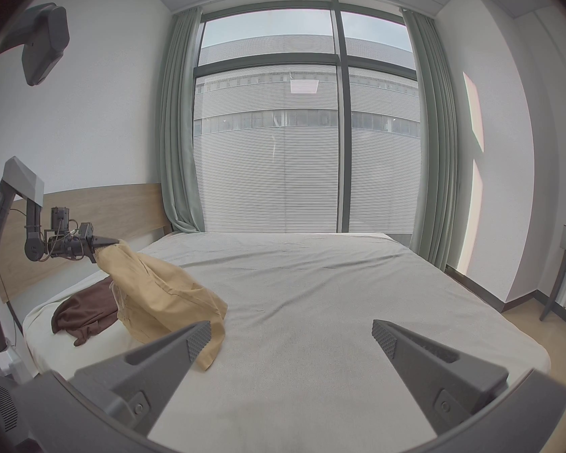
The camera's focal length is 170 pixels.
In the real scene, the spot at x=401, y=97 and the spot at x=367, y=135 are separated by two feet, point to point.
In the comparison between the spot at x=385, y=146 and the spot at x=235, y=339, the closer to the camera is the spot at x=235, y=339.
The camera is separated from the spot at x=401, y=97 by four feet.
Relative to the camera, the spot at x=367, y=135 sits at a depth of four feet.
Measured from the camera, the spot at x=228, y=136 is five feet away.
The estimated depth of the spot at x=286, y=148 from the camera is five feet.
